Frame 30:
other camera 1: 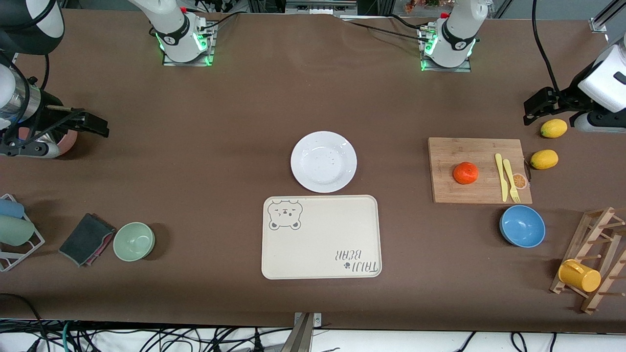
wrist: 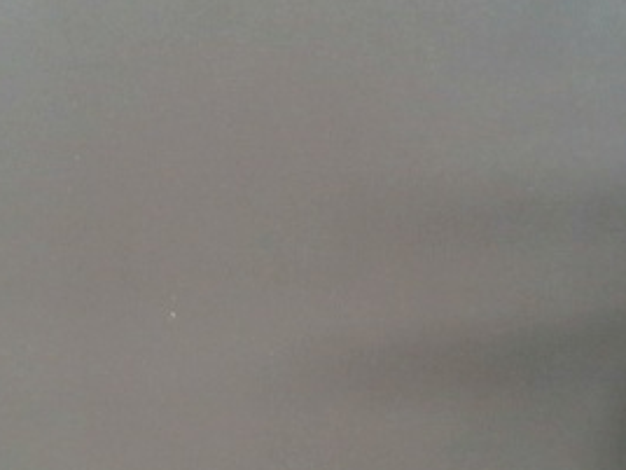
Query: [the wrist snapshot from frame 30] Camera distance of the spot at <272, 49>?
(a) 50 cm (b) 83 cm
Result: a
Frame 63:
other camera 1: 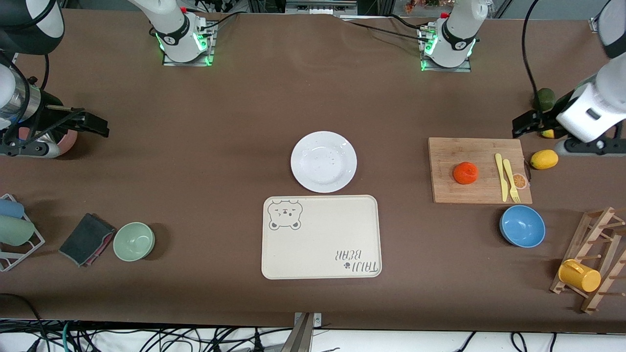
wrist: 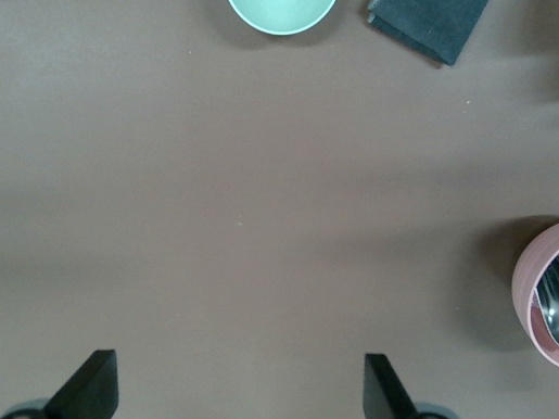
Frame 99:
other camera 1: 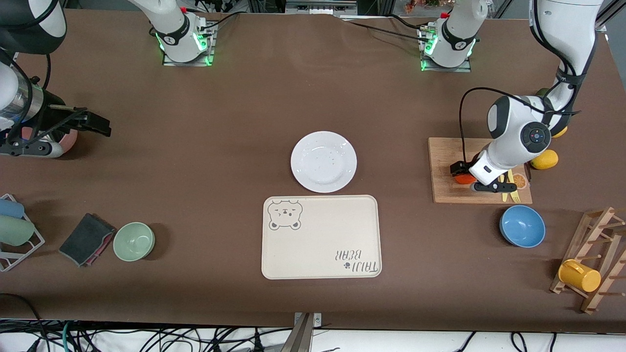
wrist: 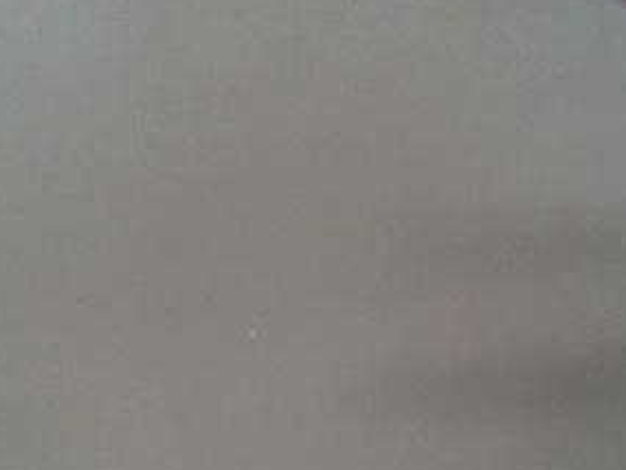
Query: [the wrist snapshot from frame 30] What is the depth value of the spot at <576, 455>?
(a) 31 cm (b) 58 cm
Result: b
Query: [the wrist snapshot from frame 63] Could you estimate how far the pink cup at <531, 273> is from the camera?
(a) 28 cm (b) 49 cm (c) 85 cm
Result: b
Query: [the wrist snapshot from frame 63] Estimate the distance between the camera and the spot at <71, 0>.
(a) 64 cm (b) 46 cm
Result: b
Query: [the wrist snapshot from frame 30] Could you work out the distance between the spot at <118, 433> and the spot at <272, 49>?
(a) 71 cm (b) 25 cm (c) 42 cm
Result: b
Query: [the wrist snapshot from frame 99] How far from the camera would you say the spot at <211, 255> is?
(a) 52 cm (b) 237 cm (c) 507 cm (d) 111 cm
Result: a
